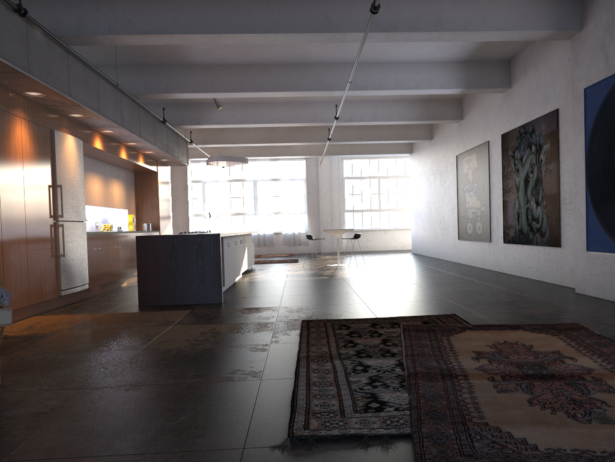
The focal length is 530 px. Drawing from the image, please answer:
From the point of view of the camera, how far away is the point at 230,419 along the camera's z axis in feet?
9.21

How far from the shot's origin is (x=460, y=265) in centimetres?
1259

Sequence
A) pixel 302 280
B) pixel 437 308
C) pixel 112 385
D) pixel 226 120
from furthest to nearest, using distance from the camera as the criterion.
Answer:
pixel 226 120 → pixel 302 280 → pixel 437 308 → pixel 112 385

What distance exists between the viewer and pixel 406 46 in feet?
29.0

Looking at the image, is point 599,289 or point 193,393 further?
point 599,289

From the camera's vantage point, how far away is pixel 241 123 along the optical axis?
40.9ft

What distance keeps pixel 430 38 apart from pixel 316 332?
4374mm

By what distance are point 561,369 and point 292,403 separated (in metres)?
1.79

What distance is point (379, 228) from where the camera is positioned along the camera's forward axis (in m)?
21.5

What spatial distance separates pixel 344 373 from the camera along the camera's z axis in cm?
355

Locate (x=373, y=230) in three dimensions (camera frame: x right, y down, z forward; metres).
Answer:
(1.73, -0.50, 21.38)

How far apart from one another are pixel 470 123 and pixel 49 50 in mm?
8859

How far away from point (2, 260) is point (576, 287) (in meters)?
7.18

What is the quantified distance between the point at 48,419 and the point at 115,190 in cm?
916

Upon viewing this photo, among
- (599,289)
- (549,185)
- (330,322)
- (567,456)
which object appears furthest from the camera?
(549,185)

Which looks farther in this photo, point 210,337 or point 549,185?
point 549,185

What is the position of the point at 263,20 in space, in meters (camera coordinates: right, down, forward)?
(-0.85, -2.81, 6.72)

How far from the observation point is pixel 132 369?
12.9 feet

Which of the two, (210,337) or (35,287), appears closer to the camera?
(210,337)

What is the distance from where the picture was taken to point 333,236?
21.2 metres

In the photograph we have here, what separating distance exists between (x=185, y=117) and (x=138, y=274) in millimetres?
6167

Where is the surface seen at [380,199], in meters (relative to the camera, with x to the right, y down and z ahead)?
(2.03, -1.75, 21.51)

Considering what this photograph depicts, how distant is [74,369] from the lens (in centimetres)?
395
